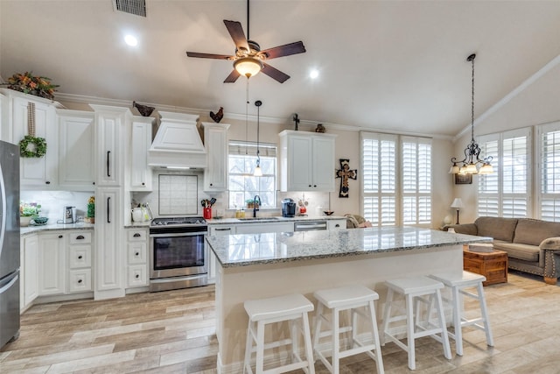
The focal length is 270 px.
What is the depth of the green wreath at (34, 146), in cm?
335.0
